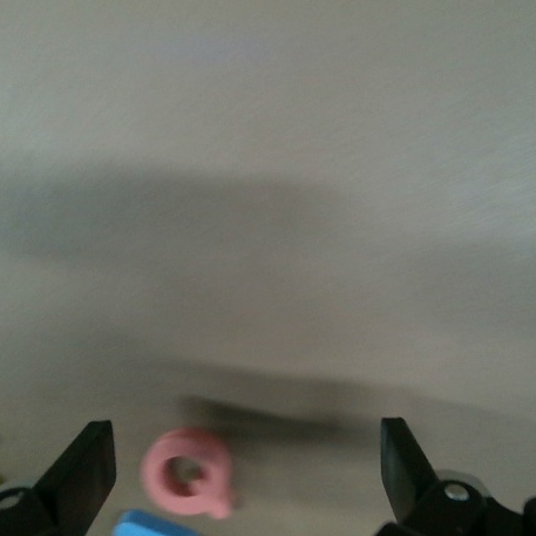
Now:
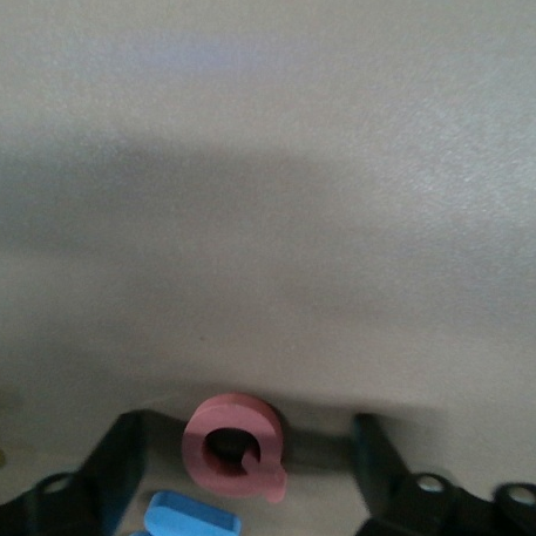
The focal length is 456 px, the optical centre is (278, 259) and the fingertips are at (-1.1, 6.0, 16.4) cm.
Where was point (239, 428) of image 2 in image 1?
[191, 457]
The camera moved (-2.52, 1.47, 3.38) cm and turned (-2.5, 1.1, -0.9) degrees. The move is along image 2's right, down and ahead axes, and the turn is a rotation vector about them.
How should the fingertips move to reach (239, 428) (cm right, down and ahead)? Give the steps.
Match in image 1: (191, 457)
Lens distortion: small
With the camera's turn undone = (191, 457) rotated by (2.5, -1.1, 0.9) degrees = (181, 433)
Parallax in x = 181 - 239 = -58 px
Pixels from centre = 181 - 278 = -97 px
Depth = (focal length * move right - pixels from centre * move ahead) / parallax = (456 * (-2.52) - (-97) * 3.38) / (-58) = (-1149.12 - (-327.86)) / (-58) = -821.26 / (-58) = 14.2 cm
Right of the camera = (x - centre x) * depth / focal length = (239 - 278) * 14.2 / 456 = -1.2 cm
Down from the camera = (y - centre y) * depth / focal length = (428 - 259) * 14.2 / 456 = 5.3 cm
From the fingertips = (right, down, depth) - fingertips = (-1.2, 5.3, 14.2) - (-1.1, 6.0, 16.4) = (-0.1, -0.7, -2.2) cm
Is that point where the fingertips would close? yes
